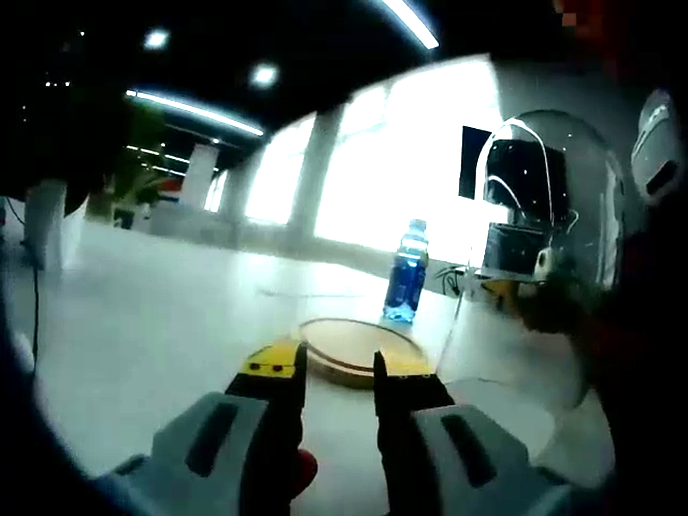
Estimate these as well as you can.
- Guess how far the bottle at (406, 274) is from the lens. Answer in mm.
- 436 mm
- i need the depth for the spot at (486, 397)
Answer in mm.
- 171 mm
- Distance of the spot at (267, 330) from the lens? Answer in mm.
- 270 mm
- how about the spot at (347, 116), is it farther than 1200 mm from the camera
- yes
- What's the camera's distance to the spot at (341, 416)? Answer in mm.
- 140 mm
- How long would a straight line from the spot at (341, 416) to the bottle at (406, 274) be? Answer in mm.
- 329 mm
